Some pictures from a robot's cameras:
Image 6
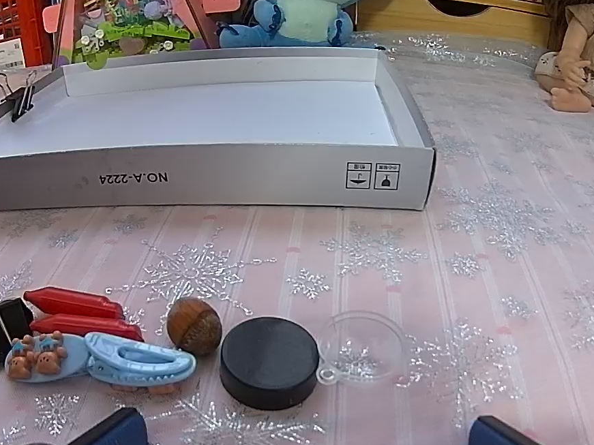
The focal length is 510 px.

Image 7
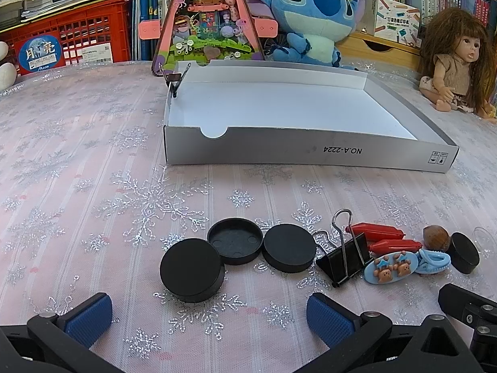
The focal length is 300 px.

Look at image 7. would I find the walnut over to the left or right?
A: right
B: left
A
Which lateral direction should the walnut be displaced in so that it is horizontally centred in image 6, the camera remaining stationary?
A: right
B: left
A
